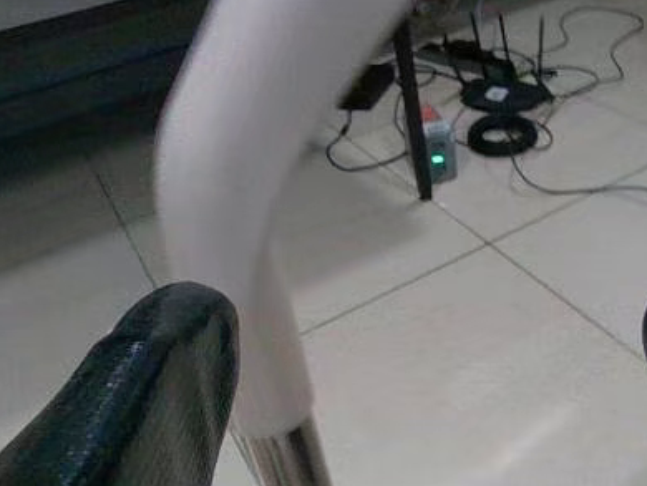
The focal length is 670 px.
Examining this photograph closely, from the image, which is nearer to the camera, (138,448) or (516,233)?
(138,448)

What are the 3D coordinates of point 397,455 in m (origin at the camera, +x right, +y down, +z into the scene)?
(0.091, 0.262, 0.817)

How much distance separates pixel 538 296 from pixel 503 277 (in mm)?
69

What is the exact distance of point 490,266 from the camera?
1059 mm

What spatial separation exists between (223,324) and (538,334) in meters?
0.883

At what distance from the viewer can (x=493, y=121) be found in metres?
1.399

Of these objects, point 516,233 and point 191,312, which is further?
point 516,233

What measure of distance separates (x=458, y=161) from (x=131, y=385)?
130.2 centimetres

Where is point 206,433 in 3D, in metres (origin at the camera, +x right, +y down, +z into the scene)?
(-0.014, 0.024, 0.086)

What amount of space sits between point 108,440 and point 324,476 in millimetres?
98

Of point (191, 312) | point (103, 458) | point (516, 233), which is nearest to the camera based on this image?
point (103, 458)

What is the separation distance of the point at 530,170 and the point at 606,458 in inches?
25.22

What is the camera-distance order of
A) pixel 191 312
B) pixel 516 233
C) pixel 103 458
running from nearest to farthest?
pixel 103 458 < pixel 191 312 < pixel 516 233

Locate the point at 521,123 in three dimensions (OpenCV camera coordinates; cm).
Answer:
(41.2, -24.9, 137.2)

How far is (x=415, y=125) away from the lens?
3.784 ft

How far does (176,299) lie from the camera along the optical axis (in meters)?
0.098

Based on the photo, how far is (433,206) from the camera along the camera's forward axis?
1.219 m

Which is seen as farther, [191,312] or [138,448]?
[191,312]

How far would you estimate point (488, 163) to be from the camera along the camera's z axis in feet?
4.270

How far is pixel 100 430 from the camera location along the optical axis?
6.5 centimetres

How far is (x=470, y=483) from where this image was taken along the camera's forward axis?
76.8cm

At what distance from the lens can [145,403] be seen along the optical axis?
0.069 meters
